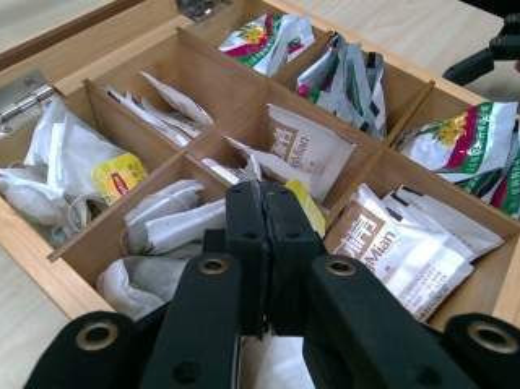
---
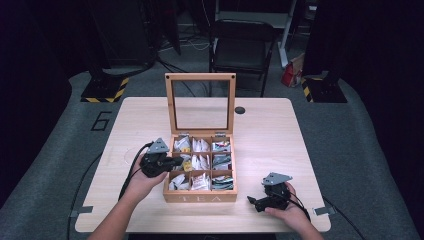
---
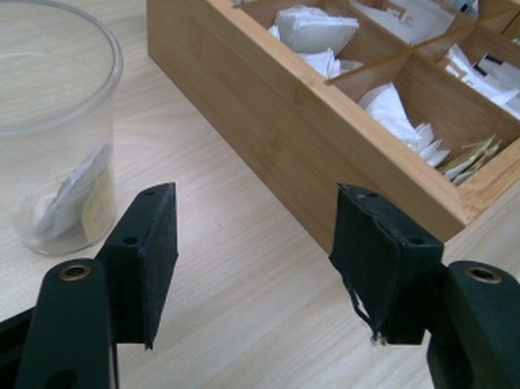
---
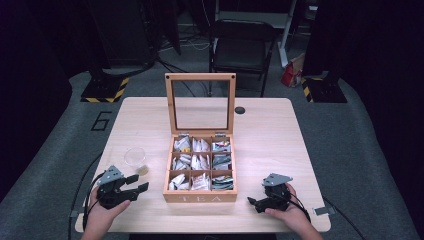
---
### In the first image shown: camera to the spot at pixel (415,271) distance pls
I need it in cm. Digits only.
17.6

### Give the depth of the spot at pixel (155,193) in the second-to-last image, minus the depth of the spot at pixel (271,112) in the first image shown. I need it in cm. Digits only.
-10.0

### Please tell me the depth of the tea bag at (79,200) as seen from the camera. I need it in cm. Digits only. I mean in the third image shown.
13.7

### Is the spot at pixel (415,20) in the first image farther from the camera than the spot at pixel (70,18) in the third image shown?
Yep.

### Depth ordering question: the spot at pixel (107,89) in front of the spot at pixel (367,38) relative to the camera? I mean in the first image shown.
Yep.

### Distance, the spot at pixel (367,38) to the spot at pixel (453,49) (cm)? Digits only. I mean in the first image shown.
9.1

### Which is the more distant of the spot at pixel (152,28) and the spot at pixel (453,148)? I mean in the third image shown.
spot at pixel (152,28)

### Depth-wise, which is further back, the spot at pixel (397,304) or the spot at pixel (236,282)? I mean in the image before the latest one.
spot at pixel (236,282)

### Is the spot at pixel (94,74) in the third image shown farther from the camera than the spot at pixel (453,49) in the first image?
Nope.

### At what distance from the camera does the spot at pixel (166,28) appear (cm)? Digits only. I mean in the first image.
21.3

